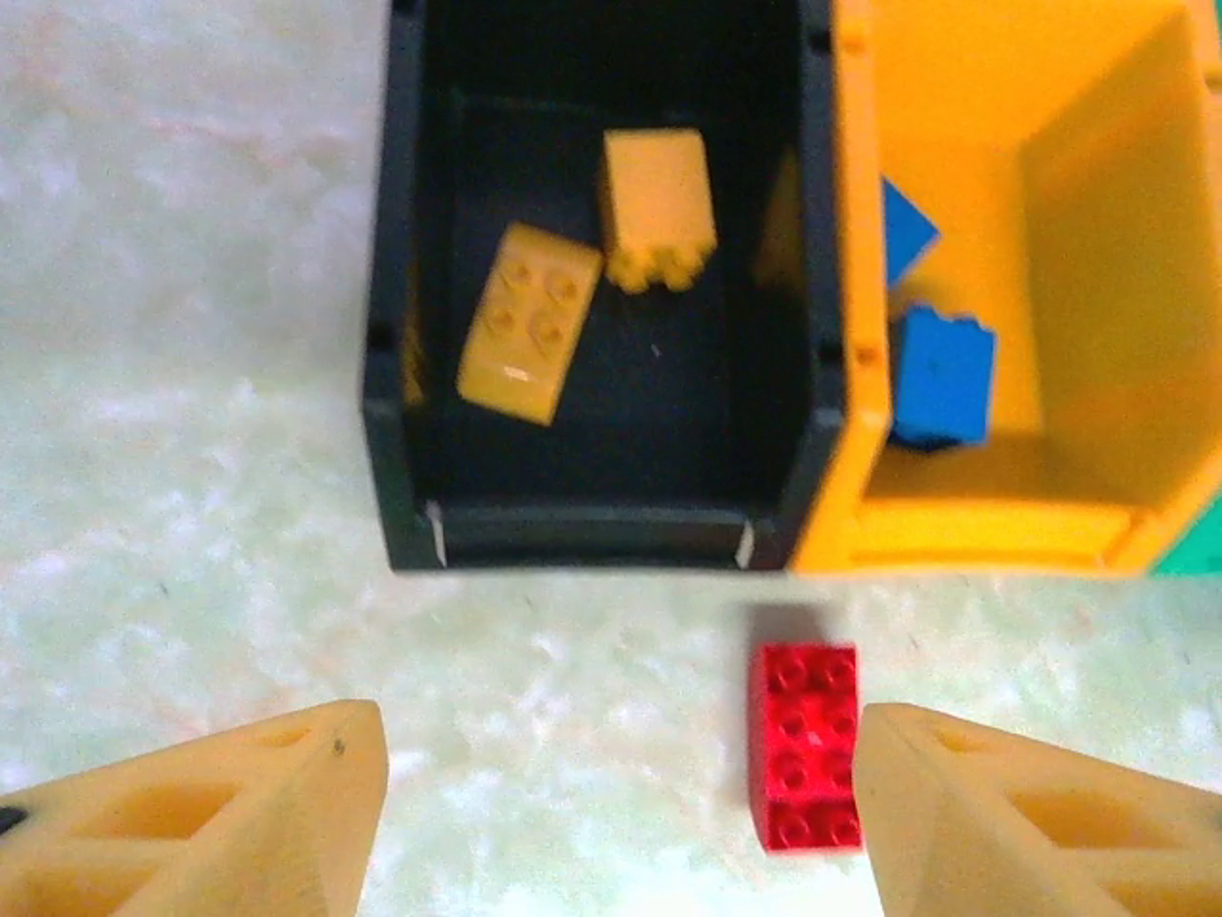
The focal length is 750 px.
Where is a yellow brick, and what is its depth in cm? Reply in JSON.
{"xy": [541, 285], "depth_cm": 24.4}
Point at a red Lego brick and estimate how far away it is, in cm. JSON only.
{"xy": [804, 682], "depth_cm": 23.9}
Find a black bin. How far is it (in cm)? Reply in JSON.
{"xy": [680, 457], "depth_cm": 26.1}
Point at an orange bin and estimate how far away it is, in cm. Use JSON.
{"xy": [1037, 123], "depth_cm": 27.9}
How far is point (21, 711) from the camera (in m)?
0.228
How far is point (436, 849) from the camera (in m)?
0.237
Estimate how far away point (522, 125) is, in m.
0.273
